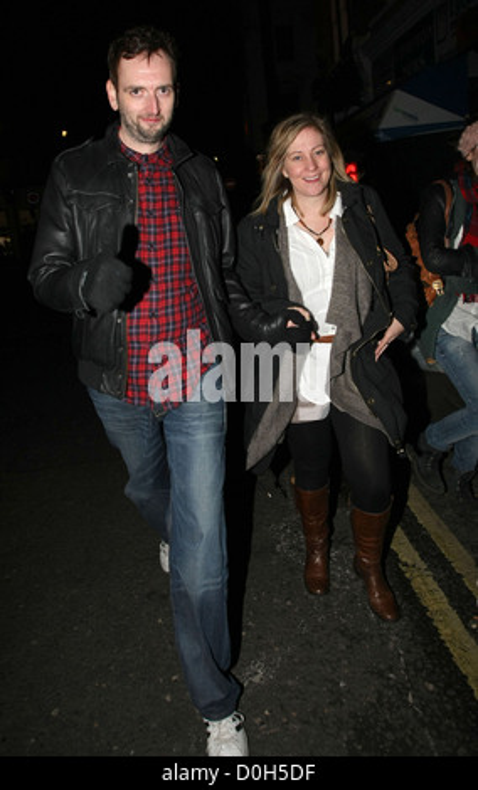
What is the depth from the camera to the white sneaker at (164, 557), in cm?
325.2
